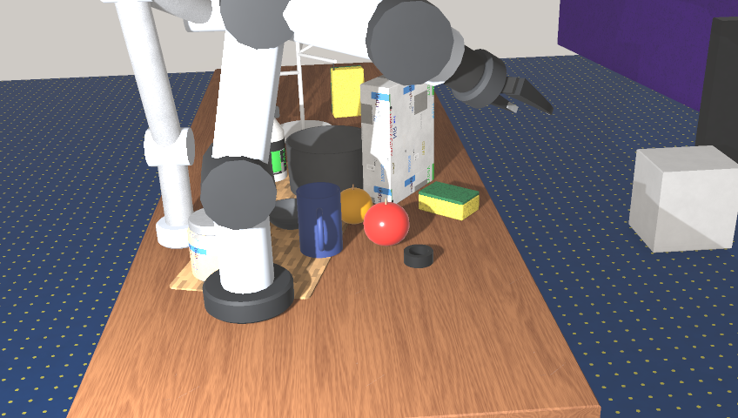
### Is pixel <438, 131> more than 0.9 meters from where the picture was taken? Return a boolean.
true

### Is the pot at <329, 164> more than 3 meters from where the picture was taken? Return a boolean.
false

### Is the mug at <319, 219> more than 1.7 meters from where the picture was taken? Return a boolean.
false

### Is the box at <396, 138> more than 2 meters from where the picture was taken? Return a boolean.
false

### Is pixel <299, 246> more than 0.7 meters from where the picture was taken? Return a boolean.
true

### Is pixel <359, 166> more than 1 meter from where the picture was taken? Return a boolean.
true

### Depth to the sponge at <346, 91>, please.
about 1.70 meters

